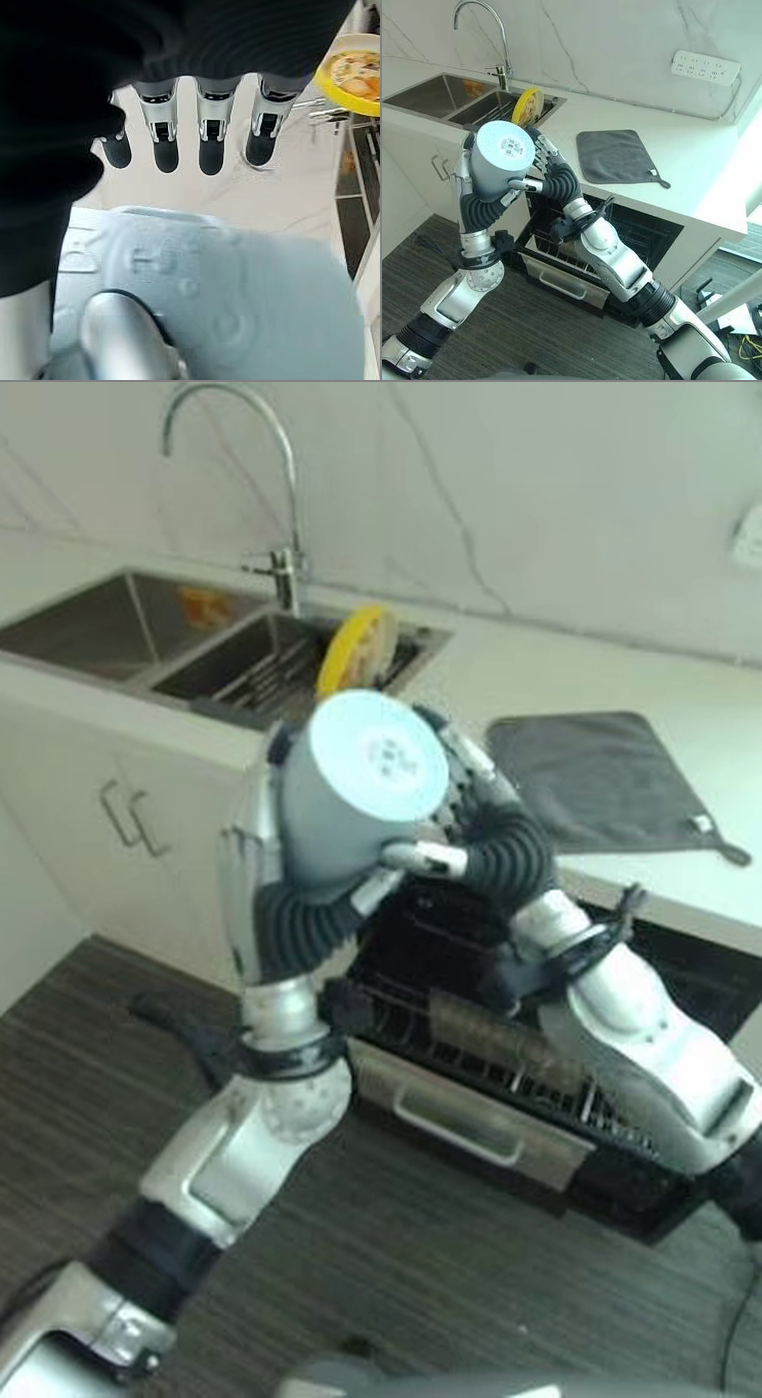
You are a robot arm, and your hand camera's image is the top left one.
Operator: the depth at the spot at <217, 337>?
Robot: About 110 millimeters
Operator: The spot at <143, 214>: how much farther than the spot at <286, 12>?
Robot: About 61 millimeters
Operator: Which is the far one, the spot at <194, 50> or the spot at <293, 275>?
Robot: The spot at <293, 275>
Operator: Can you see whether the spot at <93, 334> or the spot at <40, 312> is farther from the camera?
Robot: The spot at <93, 334>
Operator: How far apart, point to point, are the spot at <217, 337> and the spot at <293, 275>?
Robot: About 39 millimeters
